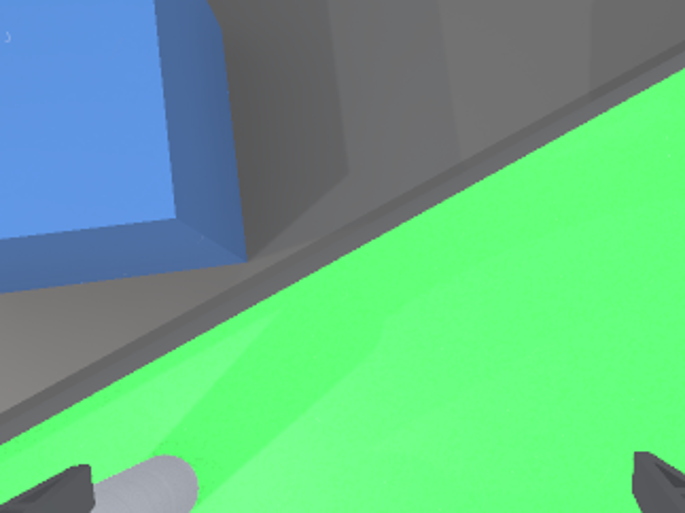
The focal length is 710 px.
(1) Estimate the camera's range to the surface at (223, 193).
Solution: 14.1 centimetres.
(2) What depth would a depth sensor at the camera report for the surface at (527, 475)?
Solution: 93.6 centimetres.
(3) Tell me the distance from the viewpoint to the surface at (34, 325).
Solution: 15.8 centimetres.
